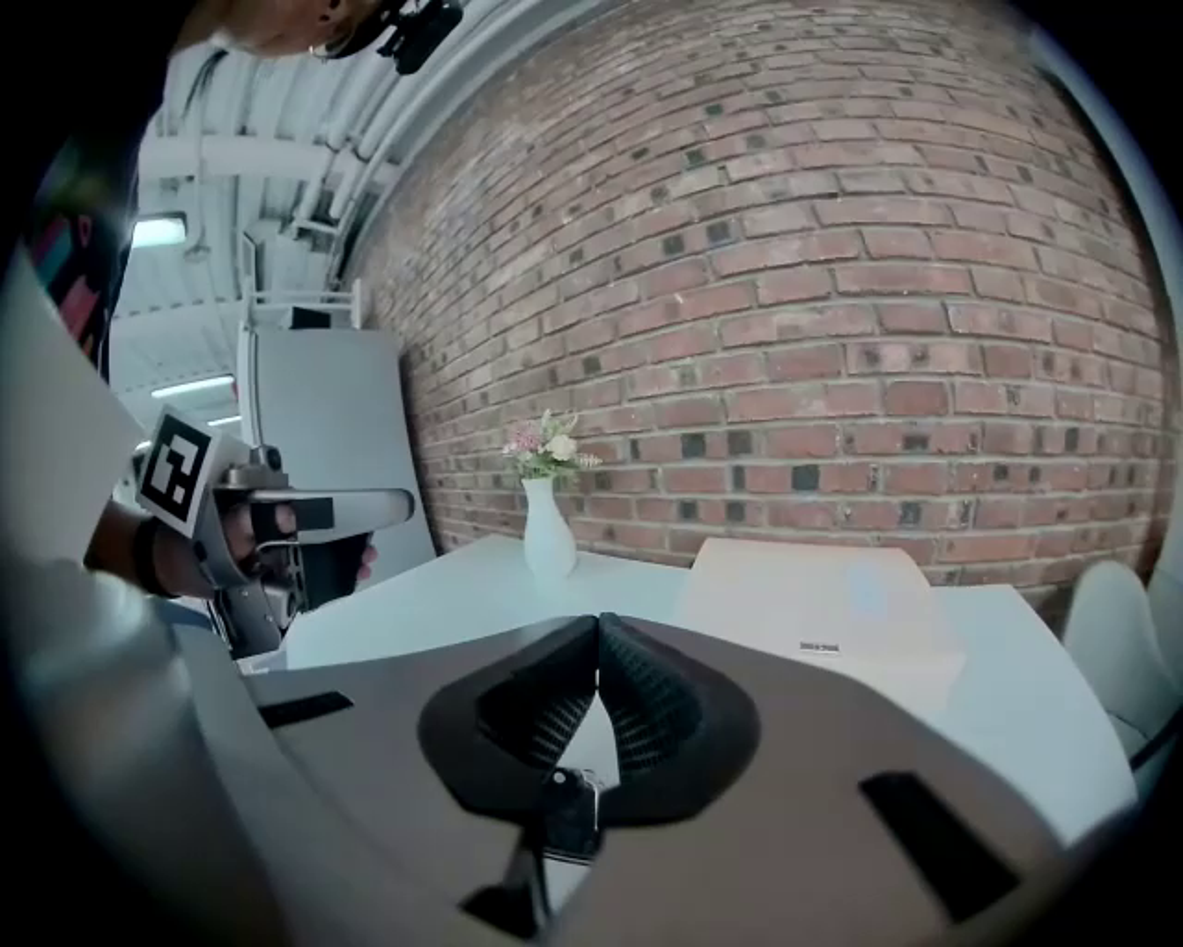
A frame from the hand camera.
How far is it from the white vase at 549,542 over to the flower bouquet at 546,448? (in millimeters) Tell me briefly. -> Best guess: 184 millimetres.
